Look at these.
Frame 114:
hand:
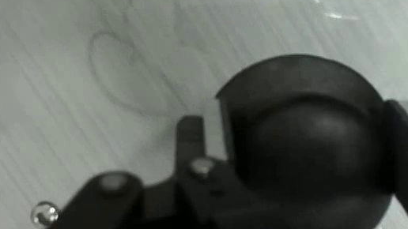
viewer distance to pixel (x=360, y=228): 0.161 m.
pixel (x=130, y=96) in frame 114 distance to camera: 0.236 m.
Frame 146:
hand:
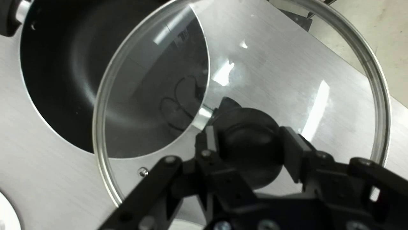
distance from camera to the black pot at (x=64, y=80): 0.369 m.
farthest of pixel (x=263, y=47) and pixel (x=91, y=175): Pixel (x=91, y=175).
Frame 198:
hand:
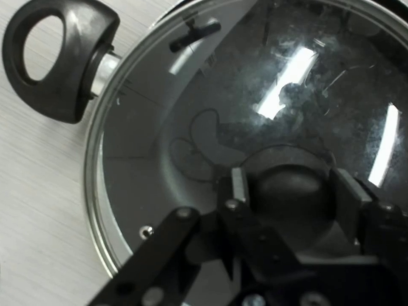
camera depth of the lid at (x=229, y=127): 0.203 m.
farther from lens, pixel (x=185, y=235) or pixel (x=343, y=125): Pixel (x=343, y=125).
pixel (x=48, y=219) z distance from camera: 0.336 m.
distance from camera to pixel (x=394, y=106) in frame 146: 0.380 m.
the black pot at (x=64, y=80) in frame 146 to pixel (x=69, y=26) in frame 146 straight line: 0.083 m.
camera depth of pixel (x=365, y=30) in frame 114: 0.231 m.
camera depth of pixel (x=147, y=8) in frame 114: 0.229 m.
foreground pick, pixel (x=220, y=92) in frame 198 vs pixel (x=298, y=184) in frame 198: Pixel (x=298, y=184) in frame 198.
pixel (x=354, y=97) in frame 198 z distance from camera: 0.194 m.
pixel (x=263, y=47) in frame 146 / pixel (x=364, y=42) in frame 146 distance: 0.197 m.
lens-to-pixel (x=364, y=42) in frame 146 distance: 0.186 m.
